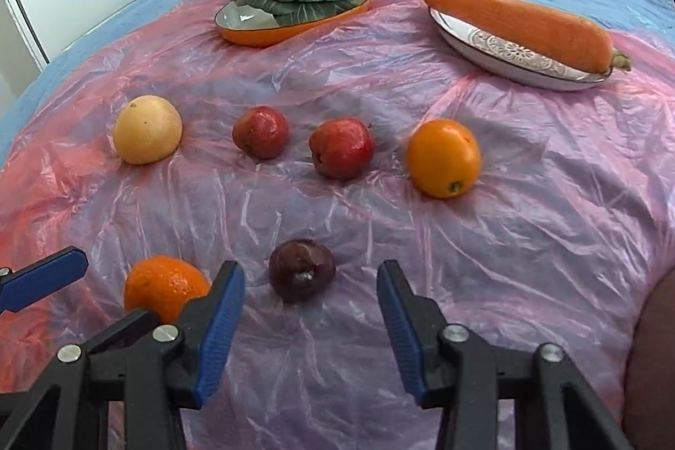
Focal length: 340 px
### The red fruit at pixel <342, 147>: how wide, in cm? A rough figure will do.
Looks like 3 centimeters.

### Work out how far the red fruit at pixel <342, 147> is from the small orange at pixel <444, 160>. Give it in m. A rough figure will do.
Somewhere around 0.05 meters.

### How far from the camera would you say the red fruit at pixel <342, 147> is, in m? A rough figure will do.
About 0.18 meters.

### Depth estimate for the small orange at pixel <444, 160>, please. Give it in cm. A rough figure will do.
16 centimeters.

